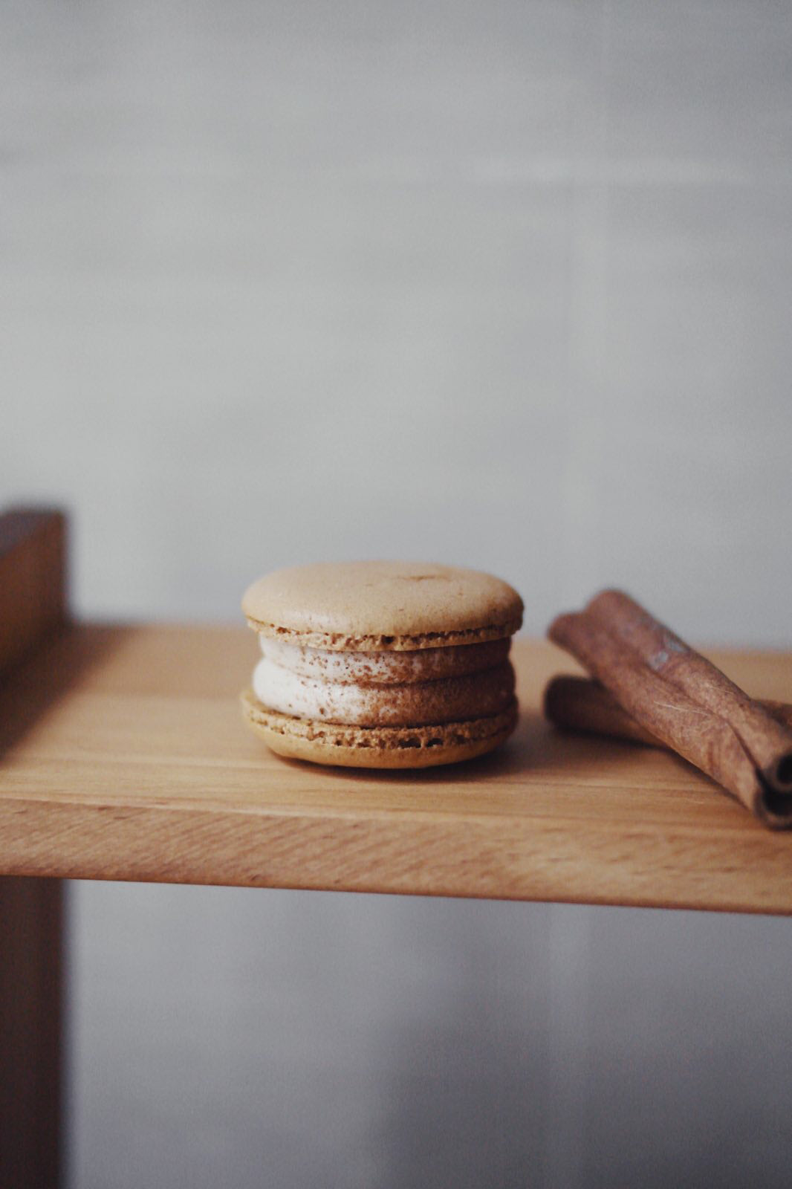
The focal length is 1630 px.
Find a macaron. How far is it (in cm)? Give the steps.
Pixel: (382, 663)
Opposite edges: (258, 661), (510, 663)
Span in the image = sqrt((510 - 258)**2 + (663 - 661)**2) = 252 px
Real span ~ 4.4 cm
Depth = focal length * real span / span in the image = 1630 * 4.4 / 252 = 28.5 cm
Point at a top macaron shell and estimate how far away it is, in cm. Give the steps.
Pixel: (380, 606)
Opposite edges: (243, 604), (521, 606)
Span in the image = sqrt((521 - 243)**2 + (606 - 604)**2) = 278 px
Real span ~ 4.8 cm
Depth = focal length * real span / span in the image = 1630 * 4.8 / 278 = 28.1 cm
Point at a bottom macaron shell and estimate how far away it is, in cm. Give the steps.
Pixel: (377, 740)
Opposite edges: (255, 733), (501, 742)
Span in the image = sqrt((501 - 255)**2 + (742 - 733)**2) = 246 px
Real span ~ 4.3 cm
Depth = focal length * real span / span in the image = 1630 * 4.3 / 246 = 28.5 cm
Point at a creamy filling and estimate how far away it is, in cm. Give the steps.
Pixel: (384, 684)
Opposite edges: (253, 681), (513, 684)
Span in the image = sqrt((513 - 253)**2 + (684 - 681)**2) = 260 px
Real span ~ 4.5 cm
Depth = focal length * real span / span in the image = 1630 * 4.5 / 260 = 28.2 cm
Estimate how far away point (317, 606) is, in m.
0.28
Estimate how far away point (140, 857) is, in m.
0.27
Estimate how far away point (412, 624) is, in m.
0.28
